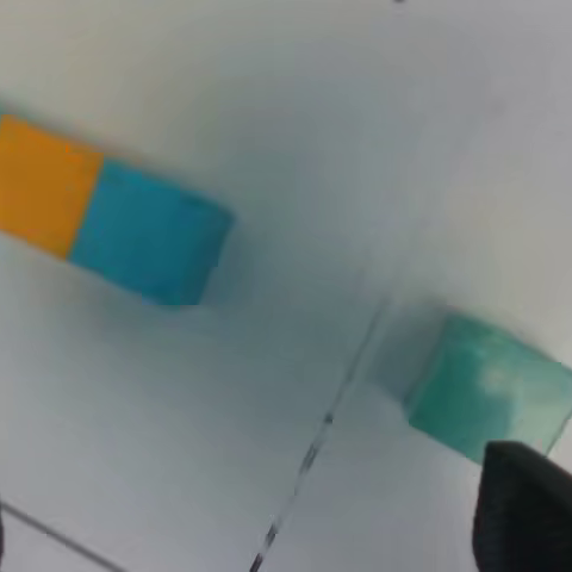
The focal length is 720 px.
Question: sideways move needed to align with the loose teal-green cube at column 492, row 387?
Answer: 7.6 centimeters to the right

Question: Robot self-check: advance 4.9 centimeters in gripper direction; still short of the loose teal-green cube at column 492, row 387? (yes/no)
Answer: yes

